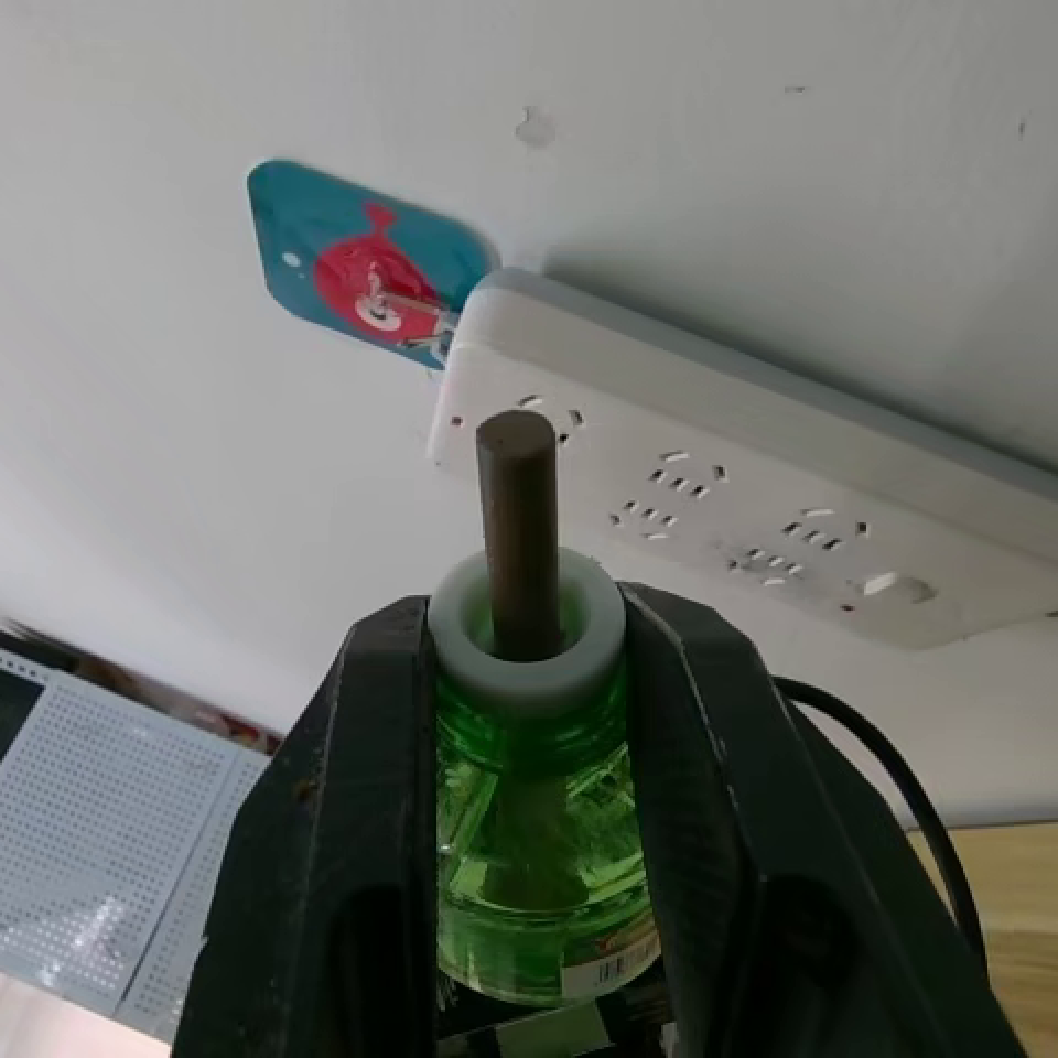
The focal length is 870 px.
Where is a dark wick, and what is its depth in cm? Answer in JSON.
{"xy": [516, 516], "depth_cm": 8.0}
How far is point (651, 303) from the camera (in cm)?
22.8
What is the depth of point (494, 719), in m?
0.085
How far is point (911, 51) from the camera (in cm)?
15.3
